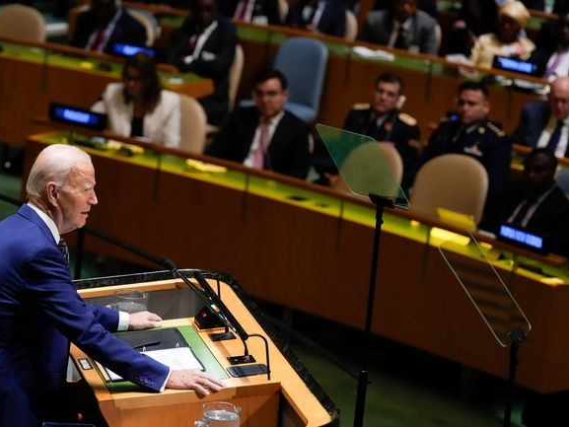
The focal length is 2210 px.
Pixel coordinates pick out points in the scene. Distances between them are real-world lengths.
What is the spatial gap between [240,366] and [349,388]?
4533 mm

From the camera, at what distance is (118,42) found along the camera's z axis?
16.8 m

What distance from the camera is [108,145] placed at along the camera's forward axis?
39.8ft

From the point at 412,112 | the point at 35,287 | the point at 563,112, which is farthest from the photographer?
the point at 412,112

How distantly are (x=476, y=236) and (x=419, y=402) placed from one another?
814mm

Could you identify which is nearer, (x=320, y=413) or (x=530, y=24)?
(x=320, y=413)

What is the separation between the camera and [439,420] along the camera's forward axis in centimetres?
956

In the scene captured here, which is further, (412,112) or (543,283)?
(412,112)

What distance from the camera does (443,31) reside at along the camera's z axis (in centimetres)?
2103

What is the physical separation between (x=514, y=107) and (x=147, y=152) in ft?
13.4

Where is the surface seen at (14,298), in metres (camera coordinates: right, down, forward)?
(-0.60, 0.19, 4.90)

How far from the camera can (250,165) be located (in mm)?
12651

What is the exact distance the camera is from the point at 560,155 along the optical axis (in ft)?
44.5

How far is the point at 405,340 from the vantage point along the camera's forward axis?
10.2m

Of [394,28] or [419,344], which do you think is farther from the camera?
[394,28]

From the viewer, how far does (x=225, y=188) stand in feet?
36.7

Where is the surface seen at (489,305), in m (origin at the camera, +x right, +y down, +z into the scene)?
(0.60, 0.27, 6.44)

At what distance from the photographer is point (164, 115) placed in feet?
42.8

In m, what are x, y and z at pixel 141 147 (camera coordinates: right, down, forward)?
(-0.76, -0.35, 11.75)

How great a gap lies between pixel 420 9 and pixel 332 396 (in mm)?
10142

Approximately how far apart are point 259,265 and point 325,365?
70 centimetres

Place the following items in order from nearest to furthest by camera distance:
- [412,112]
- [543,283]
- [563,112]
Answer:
[543,283]
[563,112]
[412,112]

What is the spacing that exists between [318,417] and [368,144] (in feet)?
3.93
